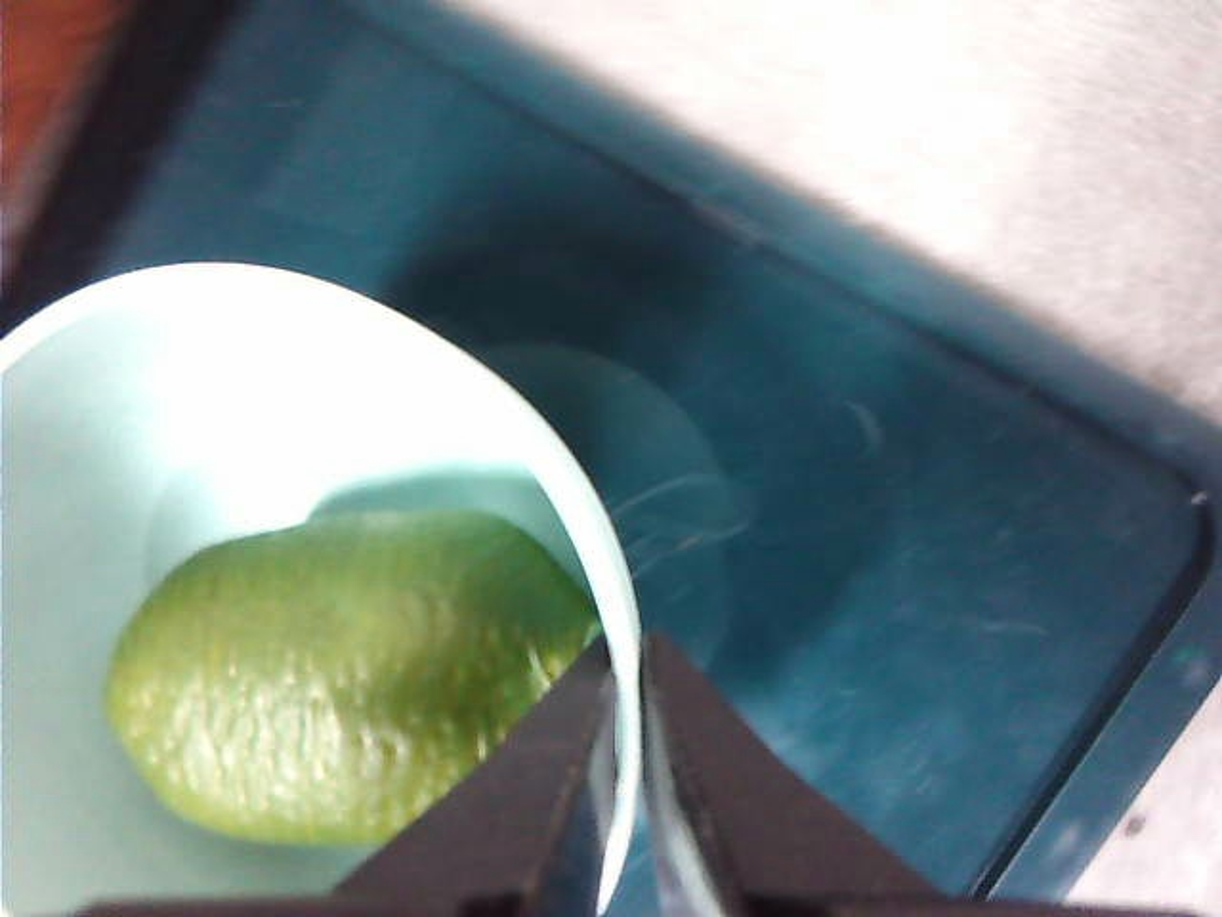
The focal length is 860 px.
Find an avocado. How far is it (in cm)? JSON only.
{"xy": [346, 669], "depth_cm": 11.9}
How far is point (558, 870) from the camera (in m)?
0.077
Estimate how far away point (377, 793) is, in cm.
11.8
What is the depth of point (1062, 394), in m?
0.161
